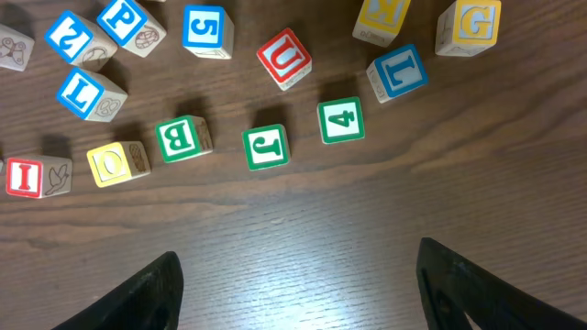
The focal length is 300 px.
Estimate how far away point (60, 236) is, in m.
0.27
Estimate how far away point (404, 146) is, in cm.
24.2
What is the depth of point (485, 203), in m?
0.24
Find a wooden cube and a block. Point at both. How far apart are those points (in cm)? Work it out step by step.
Wooden cube: at (119, 160), depth ≈ 22.7 cm
Block: at (284, 56), depth ≈ 21.3 cm
Gap across the image ≈ 14.7 cm
Depth gap = 22.7 - 21.3 = 1.4 cm
Total distance = √(gap across the image² + depth gap²) = √(14.7² + 1.4²) = 14.8 cm
